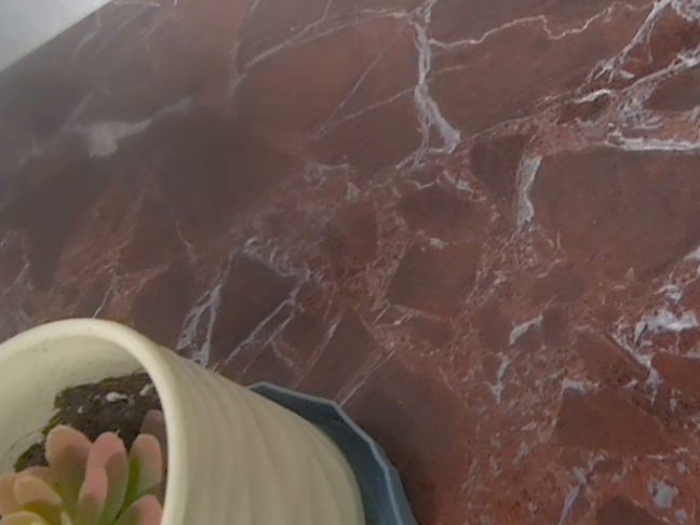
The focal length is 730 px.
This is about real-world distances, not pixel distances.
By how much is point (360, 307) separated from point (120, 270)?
0.134 m

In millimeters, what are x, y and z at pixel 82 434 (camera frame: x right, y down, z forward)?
(-69, 44, 234)

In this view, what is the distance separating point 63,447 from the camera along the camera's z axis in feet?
0.747

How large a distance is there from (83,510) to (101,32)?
0.332 metres

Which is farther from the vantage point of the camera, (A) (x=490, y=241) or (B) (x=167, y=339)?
(B) (x=167, y=339)

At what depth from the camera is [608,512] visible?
223mm

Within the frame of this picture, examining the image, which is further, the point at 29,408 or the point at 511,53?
the point at 511,53

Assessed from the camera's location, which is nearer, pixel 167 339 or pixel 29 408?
pixel 29 408

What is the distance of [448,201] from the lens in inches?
11.95

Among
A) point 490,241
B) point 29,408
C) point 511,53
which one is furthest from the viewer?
point 511,53

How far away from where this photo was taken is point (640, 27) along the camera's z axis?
0.944 ft

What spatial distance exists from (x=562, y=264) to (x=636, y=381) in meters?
0.052

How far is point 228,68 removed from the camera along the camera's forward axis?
16.12 inches

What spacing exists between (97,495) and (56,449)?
0.023m

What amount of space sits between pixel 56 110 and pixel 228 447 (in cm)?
31.8

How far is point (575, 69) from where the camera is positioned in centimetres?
29.7

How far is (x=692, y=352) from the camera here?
0.743 ft

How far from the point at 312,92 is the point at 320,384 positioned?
140mm

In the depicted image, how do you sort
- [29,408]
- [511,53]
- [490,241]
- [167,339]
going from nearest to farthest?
[29,408] → [490,241] → [511,53] → [167,339]

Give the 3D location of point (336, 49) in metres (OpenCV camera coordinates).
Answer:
(-0.003, -0.100, 0.376)

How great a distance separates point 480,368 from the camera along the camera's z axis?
0.267 m

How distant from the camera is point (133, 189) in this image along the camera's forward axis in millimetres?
407

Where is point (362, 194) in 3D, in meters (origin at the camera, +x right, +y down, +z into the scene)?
(0.008, -0.028, 0.329)
